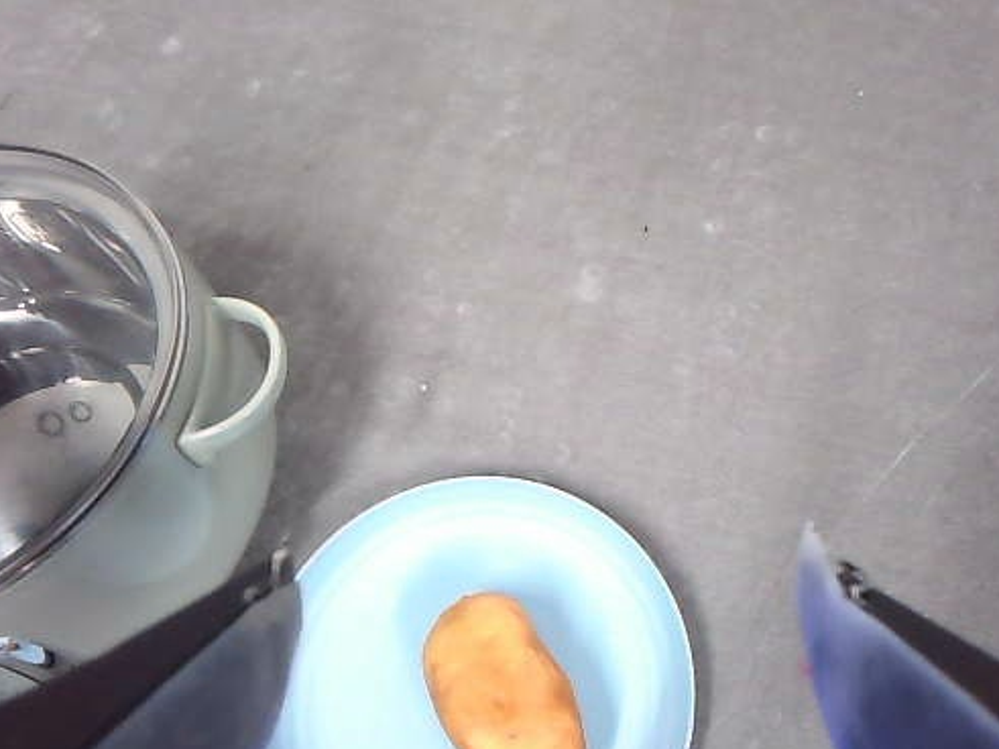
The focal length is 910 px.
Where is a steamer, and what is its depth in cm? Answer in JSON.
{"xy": [192, 505], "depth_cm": 38.2}
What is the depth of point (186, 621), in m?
0.103
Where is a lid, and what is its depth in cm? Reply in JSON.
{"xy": [9, 383], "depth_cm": 48.8}
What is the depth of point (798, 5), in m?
0.651
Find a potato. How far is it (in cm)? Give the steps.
Pixel: (503, 699)
Edges: (447, 734), (562, 669)
Span in the image = √((562 − 447)² + (734 − 669)²) = 132 px
Actual span ≈ 5.4 cm
Distance from the camera = focal length × actual span / span in the image = 910 × 5.4 / 132 = 37.2 cm
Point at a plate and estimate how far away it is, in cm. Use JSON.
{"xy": [576, 566], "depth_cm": 45.7}
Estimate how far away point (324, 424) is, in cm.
51.0
